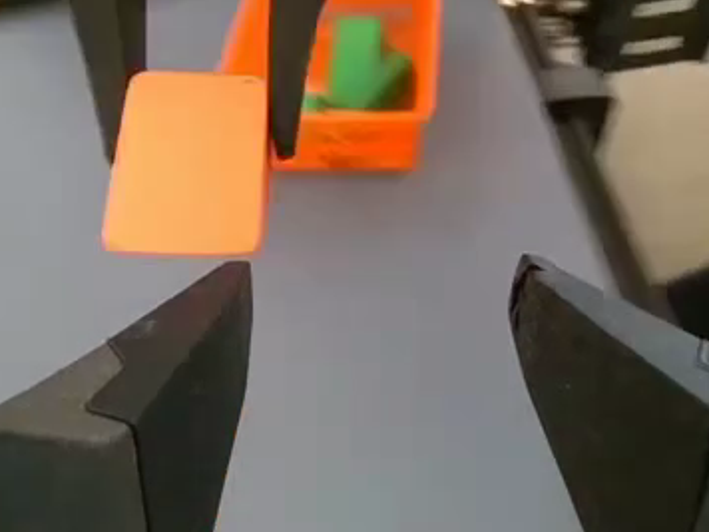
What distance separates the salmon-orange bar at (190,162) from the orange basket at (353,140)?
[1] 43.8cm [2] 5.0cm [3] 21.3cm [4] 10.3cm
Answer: [3] 21.3cm
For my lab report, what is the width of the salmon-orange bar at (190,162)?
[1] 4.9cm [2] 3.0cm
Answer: [2] 3.0cm
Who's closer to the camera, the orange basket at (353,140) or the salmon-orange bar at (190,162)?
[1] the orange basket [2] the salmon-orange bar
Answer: [2] the salmon-orange bar
